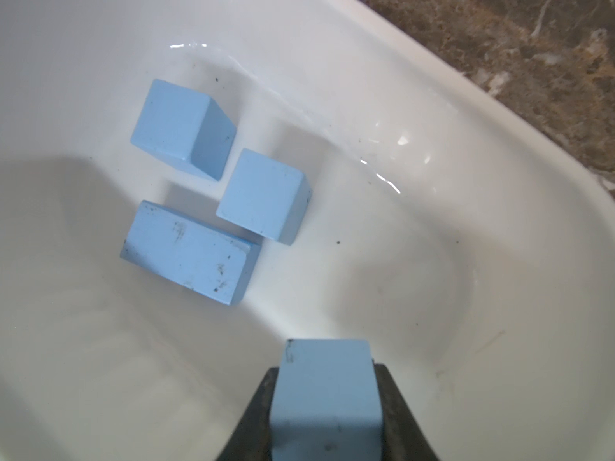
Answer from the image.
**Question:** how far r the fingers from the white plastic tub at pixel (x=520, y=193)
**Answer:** Roughly 8.7 centimeters.

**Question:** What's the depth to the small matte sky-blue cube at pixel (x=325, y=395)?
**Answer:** 7.2 centimeters, roughly.

